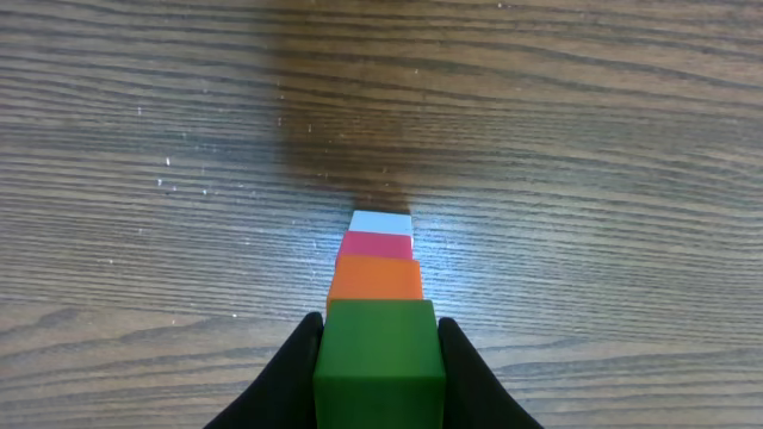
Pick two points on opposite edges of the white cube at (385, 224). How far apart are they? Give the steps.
Actual size ≈ 2.6 cm
Opposite edges: (352, 218), (412, 229)
Apparent size = √((412 − 352)² + (229 − 218)²) = 61 px
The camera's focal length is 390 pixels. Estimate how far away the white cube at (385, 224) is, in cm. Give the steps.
Distance = focal length × actual size ÷ apparent size = 390 × 2.6 ÷ 61 = 16.6 cm
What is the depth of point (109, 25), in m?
0.152
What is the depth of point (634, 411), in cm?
20.7
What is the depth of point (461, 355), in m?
0.075
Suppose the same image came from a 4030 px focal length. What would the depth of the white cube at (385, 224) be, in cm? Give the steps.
Distance = focal length × actual size ÷ apparent size = 4030 × 2.6 ÷ 61 = 171.8 cm
